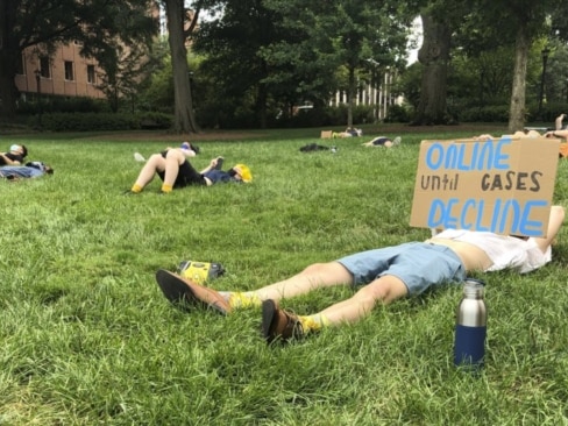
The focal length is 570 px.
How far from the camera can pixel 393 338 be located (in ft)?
8.48

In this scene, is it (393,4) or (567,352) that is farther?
(393,4)

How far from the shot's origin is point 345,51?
20452 mm

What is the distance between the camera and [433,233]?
163 inches

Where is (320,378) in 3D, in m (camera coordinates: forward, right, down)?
(2.26, 0.14, 0.66)

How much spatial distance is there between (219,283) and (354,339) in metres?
1.26

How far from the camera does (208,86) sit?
41.0 metres

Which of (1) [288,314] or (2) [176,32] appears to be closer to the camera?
(1) [288,314]

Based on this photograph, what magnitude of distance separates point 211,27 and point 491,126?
17625 millimetres

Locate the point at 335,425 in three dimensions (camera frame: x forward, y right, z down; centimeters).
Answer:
(195, 18, 72)

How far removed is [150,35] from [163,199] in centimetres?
2433

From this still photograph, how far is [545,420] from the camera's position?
1955 millimetres

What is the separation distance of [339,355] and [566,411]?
2.80 feet

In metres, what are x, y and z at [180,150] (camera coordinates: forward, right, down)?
(7.47, -1.36, -0.82)

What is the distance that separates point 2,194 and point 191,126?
18.4 m

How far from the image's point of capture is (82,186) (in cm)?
758

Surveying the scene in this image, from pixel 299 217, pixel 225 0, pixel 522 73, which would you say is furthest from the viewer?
pixel 225 0

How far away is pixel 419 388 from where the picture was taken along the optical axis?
217cm

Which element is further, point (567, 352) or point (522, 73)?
point (522, 73)

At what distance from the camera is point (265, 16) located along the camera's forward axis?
3226cm

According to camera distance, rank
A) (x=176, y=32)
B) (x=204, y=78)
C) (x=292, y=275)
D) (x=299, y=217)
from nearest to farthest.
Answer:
(x=292, y=275) < (x=299, y=217) < (x=176, y=32) < (x=204, y=78)

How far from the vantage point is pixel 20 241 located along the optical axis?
4.48 meters

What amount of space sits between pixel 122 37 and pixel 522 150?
105 ft
